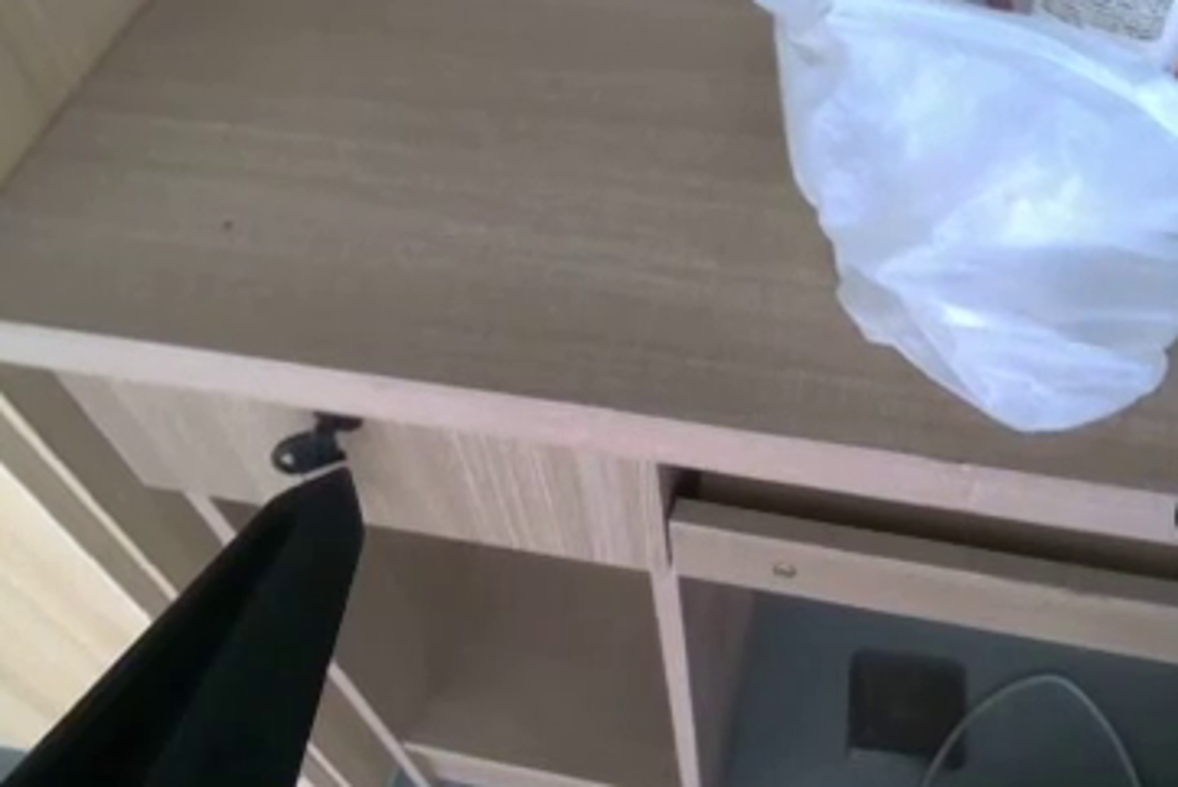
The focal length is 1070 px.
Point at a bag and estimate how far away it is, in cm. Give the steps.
Location: (1045, 181)
Edge pixels: (1071, 27), (1071, 426)
Size in the image = 426 - 27 = 399 px
True size ~ 12.5 cm
Distance from the camera = focal length * true size / size in the image = 1070 * 12.5 / 399 = 33.5 cm
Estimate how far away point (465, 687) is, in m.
0.99
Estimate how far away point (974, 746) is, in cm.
107.3
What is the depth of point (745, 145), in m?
0.49
